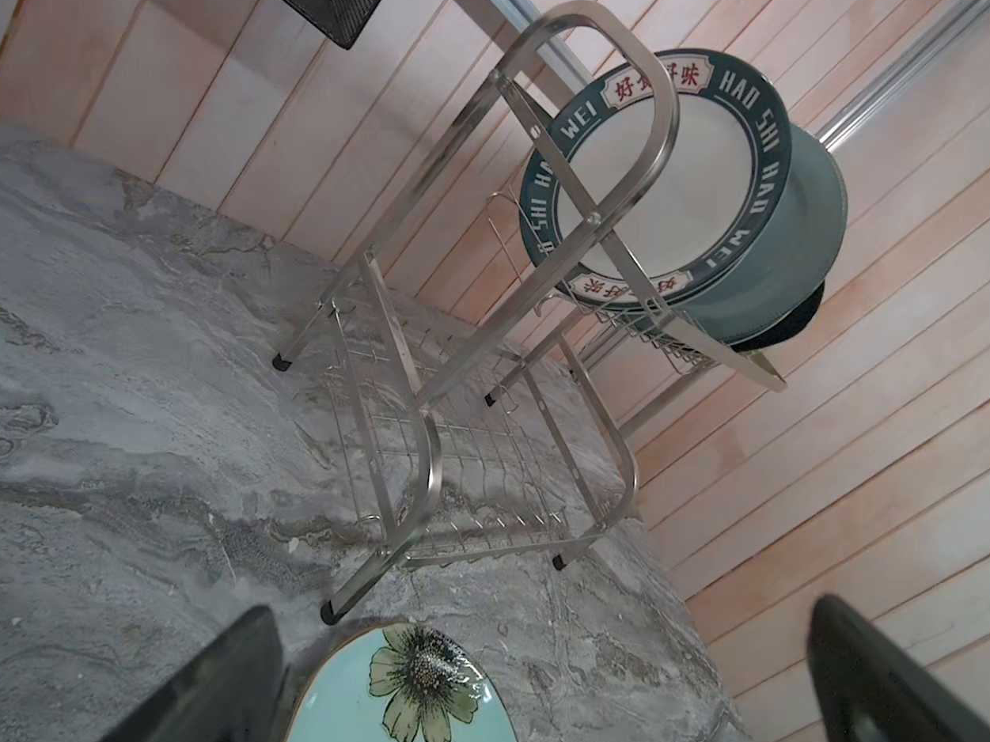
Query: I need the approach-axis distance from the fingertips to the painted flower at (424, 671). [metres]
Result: 0.187 metres
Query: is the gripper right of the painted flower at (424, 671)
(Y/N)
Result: Y
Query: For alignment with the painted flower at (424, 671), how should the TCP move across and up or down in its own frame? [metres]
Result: left 0.091 metres and down 0.317 metres
